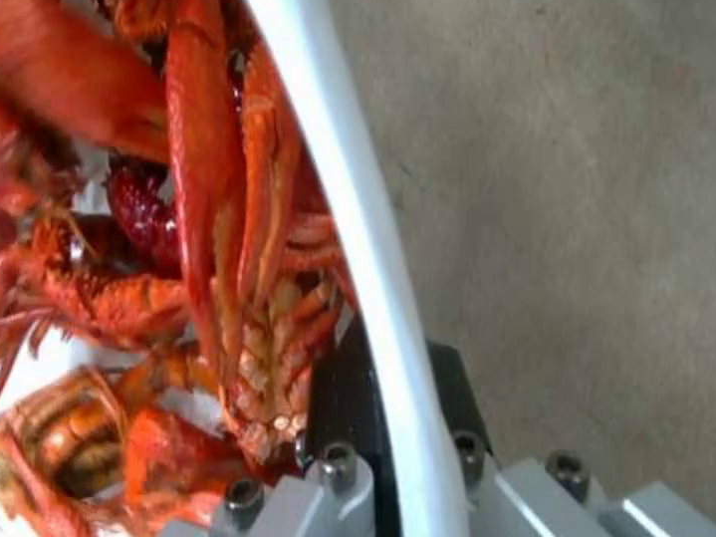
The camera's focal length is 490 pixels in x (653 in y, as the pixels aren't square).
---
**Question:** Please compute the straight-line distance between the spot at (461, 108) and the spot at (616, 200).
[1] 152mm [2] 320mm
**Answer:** 2

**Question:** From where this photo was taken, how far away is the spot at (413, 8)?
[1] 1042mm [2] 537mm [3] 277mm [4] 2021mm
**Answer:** 1

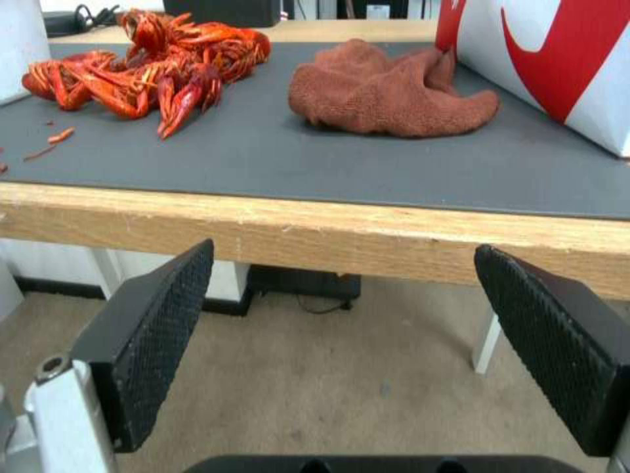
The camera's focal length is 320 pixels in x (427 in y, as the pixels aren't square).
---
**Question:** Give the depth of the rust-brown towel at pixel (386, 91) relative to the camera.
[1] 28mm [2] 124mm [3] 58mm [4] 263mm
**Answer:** 4

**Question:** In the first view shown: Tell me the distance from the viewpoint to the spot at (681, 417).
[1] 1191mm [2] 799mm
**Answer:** 2

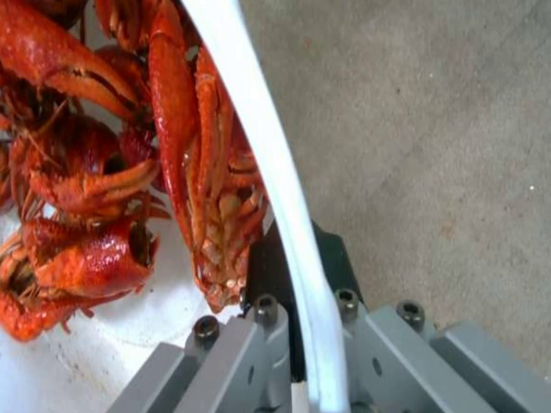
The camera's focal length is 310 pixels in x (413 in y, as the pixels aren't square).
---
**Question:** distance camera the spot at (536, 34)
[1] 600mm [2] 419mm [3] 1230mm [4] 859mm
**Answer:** 1

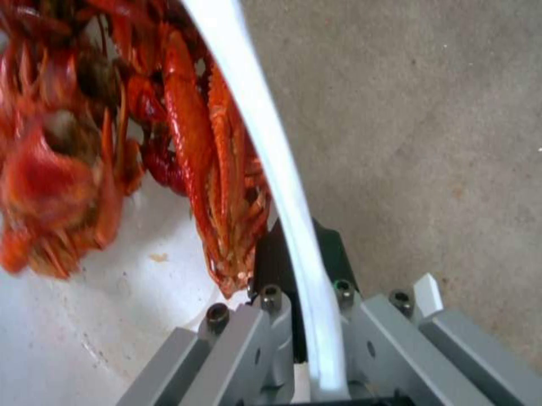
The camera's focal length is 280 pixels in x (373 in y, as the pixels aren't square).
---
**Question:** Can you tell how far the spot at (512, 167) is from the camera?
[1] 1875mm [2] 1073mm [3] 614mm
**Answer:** 3

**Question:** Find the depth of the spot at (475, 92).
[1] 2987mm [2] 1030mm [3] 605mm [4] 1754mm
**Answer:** 3

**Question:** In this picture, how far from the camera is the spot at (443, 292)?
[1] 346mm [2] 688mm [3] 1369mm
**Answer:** 2

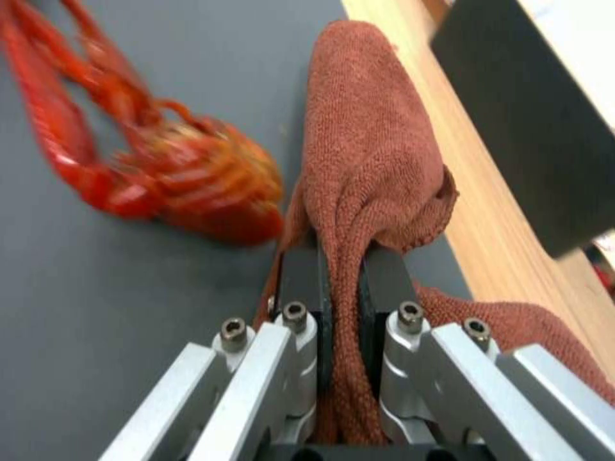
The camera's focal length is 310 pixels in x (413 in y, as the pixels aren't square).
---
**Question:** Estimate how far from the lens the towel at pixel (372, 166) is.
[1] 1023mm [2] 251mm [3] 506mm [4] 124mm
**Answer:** 4

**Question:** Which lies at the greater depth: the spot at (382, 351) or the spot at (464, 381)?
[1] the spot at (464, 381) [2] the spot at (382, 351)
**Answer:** 2

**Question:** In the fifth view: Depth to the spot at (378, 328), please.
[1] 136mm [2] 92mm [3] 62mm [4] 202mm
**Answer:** 2

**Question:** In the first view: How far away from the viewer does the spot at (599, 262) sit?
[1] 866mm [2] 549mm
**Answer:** 1

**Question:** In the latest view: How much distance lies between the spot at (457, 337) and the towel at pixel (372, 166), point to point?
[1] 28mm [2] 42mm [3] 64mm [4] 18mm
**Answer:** 3

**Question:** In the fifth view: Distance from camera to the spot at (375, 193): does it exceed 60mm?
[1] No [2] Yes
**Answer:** 2

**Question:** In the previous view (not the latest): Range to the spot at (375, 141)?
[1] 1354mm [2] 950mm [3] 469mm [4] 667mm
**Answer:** 4

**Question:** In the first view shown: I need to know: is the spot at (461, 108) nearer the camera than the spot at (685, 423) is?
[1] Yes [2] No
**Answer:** 2

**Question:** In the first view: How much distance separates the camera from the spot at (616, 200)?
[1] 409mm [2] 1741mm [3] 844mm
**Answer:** 3

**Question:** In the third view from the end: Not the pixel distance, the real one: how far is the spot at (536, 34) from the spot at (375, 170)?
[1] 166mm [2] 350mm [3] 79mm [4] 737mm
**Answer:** 2

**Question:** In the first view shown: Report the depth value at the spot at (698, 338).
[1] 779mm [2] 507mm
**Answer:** 1

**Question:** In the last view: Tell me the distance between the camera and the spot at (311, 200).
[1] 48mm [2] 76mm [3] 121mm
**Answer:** 3

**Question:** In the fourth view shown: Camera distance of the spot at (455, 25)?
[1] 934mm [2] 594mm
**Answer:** 2

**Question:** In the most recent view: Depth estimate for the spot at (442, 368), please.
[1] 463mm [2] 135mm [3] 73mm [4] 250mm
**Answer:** 3

